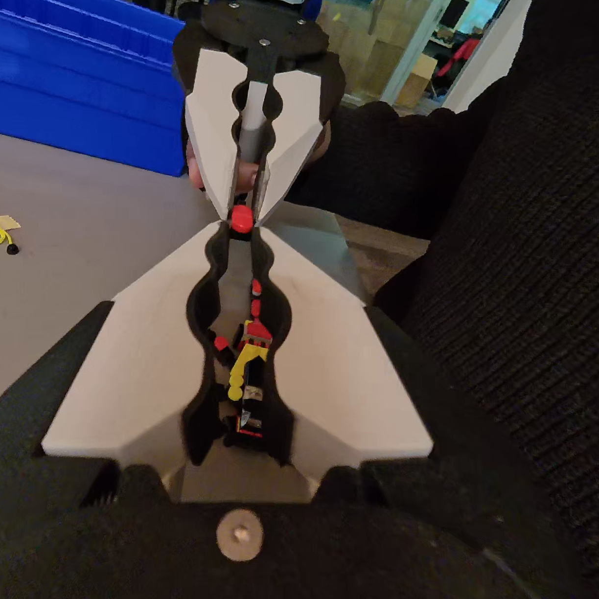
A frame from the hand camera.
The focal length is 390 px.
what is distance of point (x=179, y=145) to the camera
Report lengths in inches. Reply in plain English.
Maybe 14 in.
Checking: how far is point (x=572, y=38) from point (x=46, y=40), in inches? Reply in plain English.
~13 in
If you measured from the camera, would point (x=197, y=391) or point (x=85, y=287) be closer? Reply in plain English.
Point (x=197, y=391) is in front.
